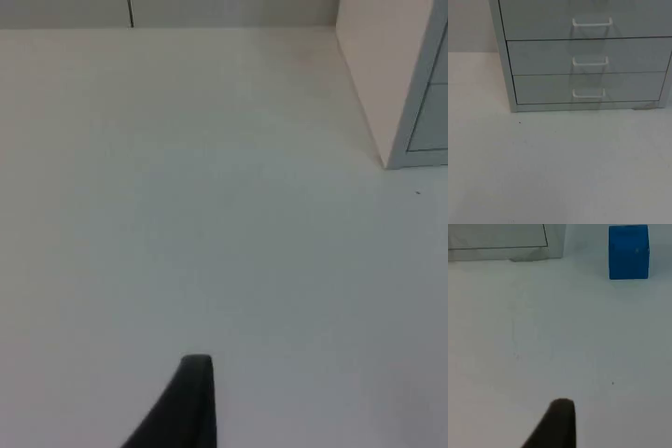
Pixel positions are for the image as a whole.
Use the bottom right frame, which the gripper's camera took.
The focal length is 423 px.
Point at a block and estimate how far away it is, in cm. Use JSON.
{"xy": [629, 251], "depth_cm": 50.9}
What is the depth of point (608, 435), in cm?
41.4
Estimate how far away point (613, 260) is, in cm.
52.1
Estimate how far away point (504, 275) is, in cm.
56.6
